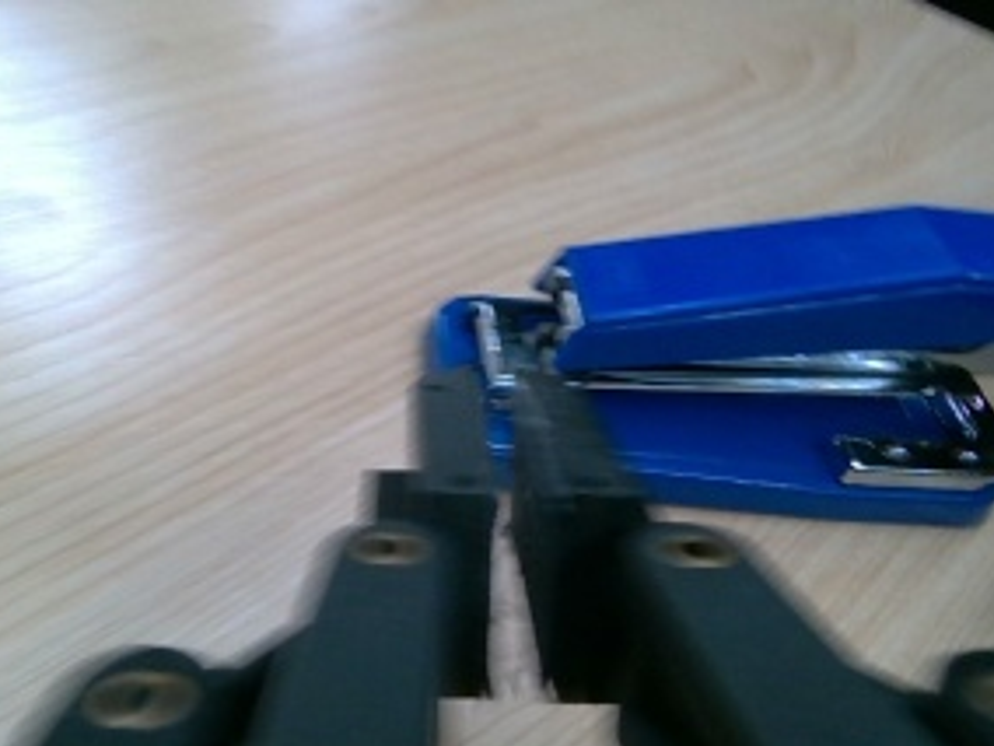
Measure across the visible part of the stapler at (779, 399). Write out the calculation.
Actual size ≈ 6.0 cm
Edge pixels: (774, 512), (788, 222)
Apparent size = √((788 − 774)² + (512 − 222)²) = 290 px
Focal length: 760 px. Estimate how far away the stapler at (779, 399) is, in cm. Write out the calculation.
Depth = focal length × actual size / apparent size = 760 × 6.0 / 290 = 15.7 cm
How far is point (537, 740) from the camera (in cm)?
12.6
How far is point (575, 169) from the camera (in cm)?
24.7
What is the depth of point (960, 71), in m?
0.364
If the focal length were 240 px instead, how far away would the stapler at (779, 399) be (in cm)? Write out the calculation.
Depth = focal length × actual size / apparent size = 240 × 6.0 / 290 = 5.0 cm
